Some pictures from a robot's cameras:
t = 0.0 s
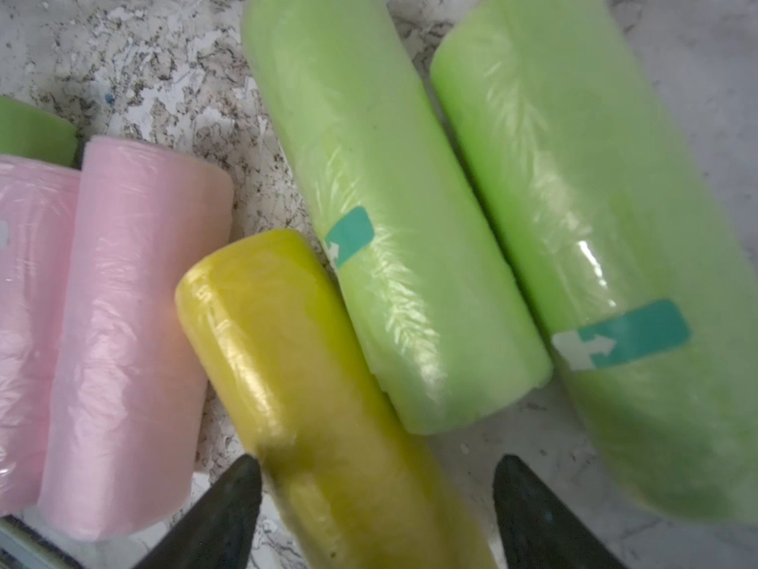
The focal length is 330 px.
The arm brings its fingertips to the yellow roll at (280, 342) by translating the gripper 25 mm left, 32 mm up and 16 mm forward.
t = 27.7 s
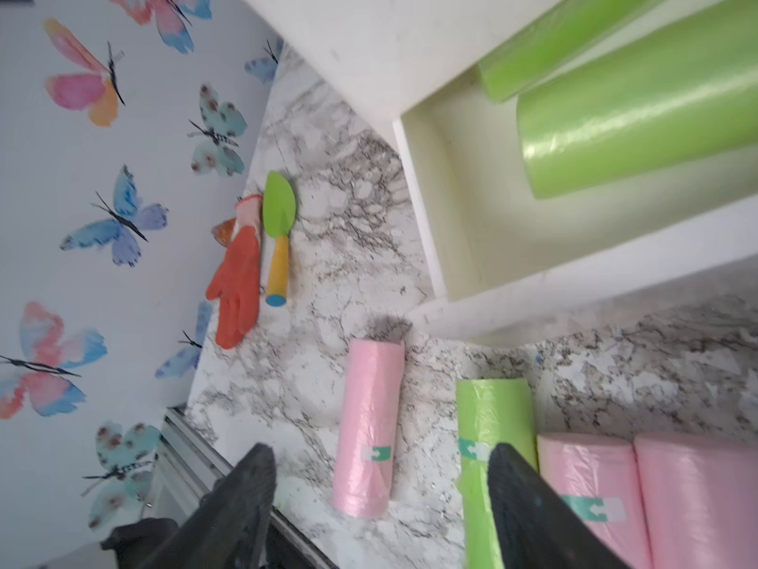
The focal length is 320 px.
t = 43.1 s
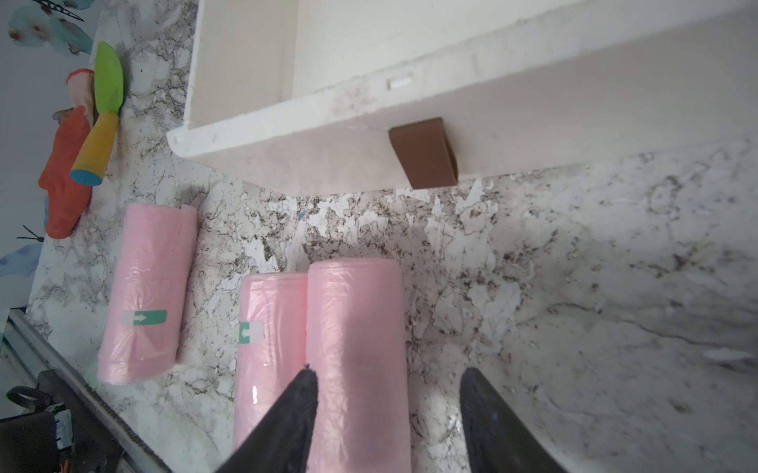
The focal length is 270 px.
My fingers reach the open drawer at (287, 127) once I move 37 mm left, 77 mm up and 46 mm forward.
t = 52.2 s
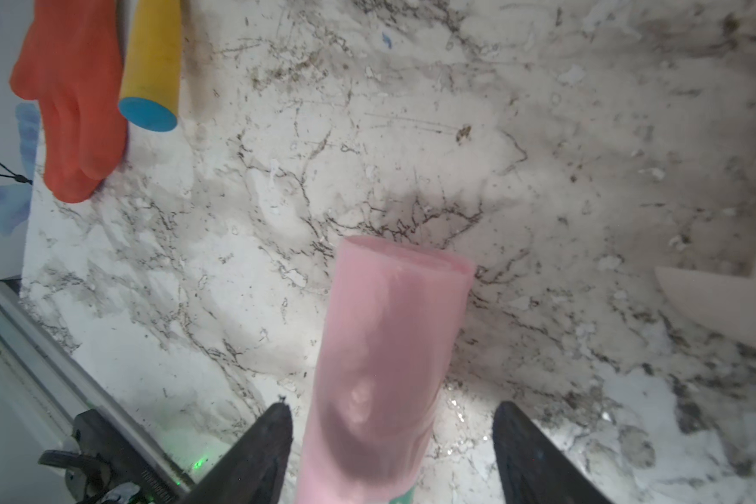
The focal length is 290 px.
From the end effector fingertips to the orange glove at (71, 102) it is 289 mm.
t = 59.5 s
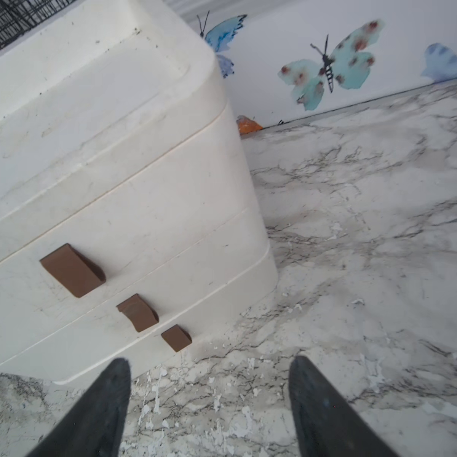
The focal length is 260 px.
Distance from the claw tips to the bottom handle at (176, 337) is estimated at 190 mm.
